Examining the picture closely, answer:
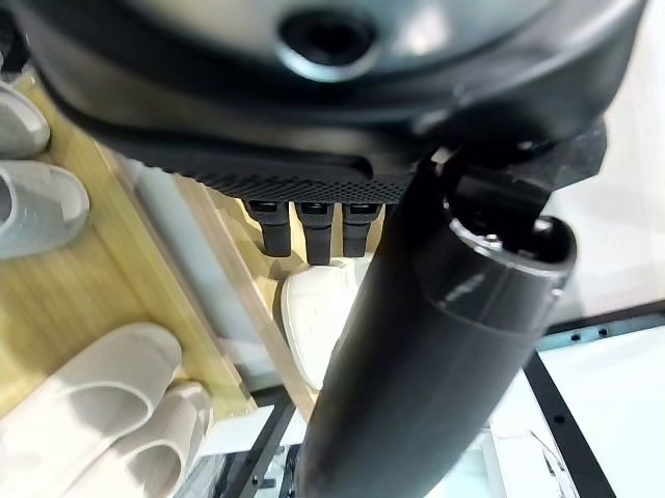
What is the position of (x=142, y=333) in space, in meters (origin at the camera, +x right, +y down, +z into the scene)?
(-0.266, 0.095, 0.411)

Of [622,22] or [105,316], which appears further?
[105,316]

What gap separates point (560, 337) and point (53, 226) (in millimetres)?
641

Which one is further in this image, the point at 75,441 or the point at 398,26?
the point at 75,441

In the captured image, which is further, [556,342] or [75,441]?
[556,342]

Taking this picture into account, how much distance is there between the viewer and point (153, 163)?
0.062 m

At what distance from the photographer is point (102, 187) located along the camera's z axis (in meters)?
0.396

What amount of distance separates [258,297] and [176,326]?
0.358 metres

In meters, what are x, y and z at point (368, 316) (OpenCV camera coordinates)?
(0.004, 0.010, 0.058)

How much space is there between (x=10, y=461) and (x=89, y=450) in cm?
7.0

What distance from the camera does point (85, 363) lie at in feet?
1.127

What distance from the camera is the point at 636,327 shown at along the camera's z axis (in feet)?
1.361

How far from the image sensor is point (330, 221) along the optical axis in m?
0.146

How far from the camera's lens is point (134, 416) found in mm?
367

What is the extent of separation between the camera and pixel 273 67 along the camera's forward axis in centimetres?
4.3

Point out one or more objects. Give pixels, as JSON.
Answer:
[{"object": "white slipper", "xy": [312, 315]}]

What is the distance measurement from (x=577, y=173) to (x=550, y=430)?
325 millimetres

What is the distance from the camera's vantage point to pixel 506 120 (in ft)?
0.152
